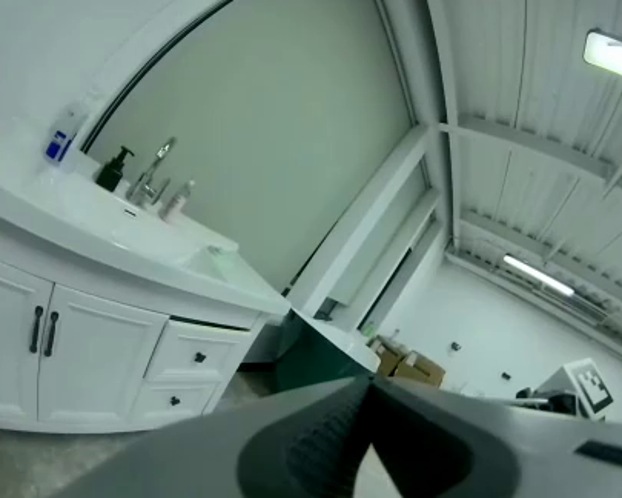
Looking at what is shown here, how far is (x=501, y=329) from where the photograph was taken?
297.7 centimetres

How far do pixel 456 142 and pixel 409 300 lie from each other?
2468mm

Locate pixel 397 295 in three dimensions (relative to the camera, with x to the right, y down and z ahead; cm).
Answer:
(118.7, 66.1, 304.1)

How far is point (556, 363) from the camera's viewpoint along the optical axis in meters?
2.241

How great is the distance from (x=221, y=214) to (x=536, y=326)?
15.676 feet

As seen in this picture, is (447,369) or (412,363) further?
(447,369)

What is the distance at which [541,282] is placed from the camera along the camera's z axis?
8.247ft

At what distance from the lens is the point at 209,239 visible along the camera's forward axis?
102.8 cm

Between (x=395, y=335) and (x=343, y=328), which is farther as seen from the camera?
(x=395, y=335)

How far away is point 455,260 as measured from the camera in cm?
368.3

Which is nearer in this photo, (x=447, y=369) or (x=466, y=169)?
(x=466, y=169)

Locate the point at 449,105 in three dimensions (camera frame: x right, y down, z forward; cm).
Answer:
(109.4, -126.3, 157.1)

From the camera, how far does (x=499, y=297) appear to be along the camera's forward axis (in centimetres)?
317.4

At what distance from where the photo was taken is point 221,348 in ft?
2.384

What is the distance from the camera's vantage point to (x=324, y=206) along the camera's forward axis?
1.720m

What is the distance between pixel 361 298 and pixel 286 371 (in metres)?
1.379

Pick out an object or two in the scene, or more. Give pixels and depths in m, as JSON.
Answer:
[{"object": "drawers", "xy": [189, 371], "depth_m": 0.675}]

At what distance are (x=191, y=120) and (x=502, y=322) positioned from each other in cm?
470.7
